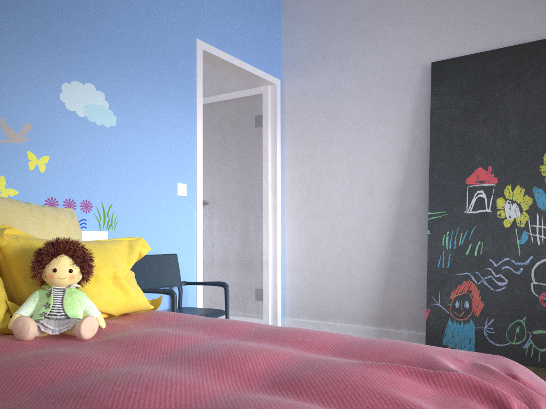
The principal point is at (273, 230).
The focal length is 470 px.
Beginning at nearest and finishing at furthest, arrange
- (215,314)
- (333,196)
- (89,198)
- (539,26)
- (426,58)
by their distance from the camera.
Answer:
1. (89,198)
2. (215,314)
3. (539,26)
4. (426,58)
5. (333,196)

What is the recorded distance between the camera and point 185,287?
311cm

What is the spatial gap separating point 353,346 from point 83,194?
1761mm

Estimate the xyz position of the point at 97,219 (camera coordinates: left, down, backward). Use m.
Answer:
(0.95, -0.06, -2.56)

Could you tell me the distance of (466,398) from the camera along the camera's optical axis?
3.25ft

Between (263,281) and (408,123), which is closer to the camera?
(408,123)

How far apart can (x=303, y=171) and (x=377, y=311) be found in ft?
4.25

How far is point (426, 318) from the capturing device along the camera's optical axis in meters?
3.18

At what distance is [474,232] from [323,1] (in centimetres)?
225

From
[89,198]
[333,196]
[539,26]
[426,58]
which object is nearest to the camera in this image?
[89,198]

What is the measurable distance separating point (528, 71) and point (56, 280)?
2.98 meters

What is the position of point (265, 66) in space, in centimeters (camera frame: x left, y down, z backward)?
(6, -135, -389)

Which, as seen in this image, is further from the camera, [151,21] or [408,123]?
[408,123]

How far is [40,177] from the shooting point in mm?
2304

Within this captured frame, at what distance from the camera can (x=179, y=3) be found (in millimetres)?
3089

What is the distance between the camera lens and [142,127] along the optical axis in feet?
9.26

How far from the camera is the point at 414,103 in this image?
3447mm

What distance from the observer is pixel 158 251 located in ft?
9.58

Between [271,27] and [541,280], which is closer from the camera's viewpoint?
[541,280]

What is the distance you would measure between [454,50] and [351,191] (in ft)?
4.02

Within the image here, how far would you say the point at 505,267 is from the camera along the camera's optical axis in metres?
2.94

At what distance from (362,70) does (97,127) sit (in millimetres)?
2106

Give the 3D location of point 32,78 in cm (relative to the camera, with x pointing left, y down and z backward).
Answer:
(116, -73, -228)
